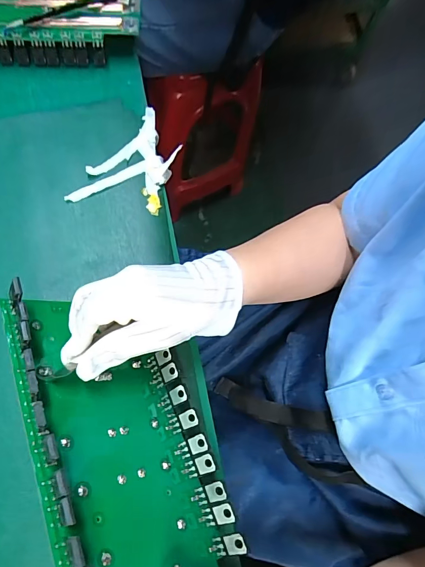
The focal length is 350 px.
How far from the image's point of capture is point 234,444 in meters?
0.39

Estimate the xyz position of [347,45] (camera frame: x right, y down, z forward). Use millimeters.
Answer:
(443, -821, 1670)

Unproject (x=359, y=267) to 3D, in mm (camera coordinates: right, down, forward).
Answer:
(126, -3, 371)

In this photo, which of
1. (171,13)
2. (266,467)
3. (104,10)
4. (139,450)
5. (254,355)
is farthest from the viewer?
(171,13)

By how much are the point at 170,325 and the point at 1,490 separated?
0.22 metres

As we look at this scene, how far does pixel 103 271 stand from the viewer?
1.239 feet

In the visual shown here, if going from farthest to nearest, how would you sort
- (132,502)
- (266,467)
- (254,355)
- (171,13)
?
(171,13) > (254,355) > (266,467) > (132,502)

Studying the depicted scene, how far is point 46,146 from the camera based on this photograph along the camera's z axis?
1.485 ft

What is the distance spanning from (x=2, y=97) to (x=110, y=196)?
21.5 cm

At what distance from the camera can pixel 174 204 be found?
4.003 ft

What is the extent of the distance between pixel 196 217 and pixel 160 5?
0.61 metres

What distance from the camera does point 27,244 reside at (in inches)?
15.01

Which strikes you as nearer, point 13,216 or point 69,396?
point 69,396

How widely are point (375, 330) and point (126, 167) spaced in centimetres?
32.1

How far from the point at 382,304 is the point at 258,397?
0.21m

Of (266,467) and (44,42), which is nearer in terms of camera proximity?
(266,467)

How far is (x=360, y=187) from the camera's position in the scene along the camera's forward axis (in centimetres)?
38.6

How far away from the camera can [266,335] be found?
0.47 metres

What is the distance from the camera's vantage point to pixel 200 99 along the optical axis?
99.7 cm

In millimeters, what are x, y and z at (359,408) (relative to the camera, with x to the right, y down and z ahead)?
(121, 117, 324)

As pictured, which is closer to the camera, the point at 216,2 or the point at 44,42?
the point at 44,42

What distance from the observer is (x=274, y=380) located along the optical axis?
0.45m

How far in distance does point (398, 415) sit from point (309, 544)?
0.722 ft
